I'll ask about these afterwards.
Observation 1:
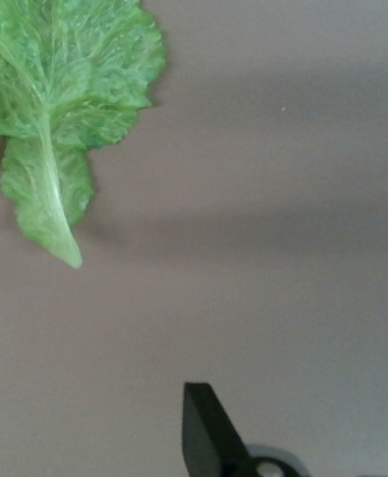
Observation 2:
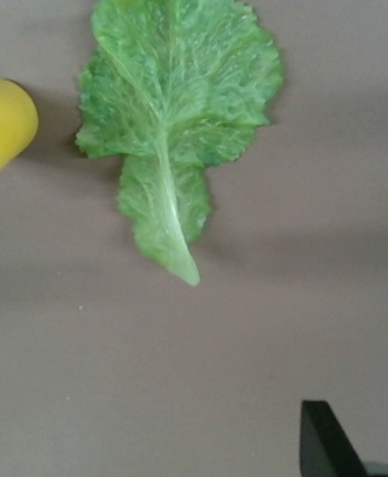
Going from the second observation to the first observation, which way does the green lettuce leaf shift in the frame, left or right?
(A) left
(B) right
A
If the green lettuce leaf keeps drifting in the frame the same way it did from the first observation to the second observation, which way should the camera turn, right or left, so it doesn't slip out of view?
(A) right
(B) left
A
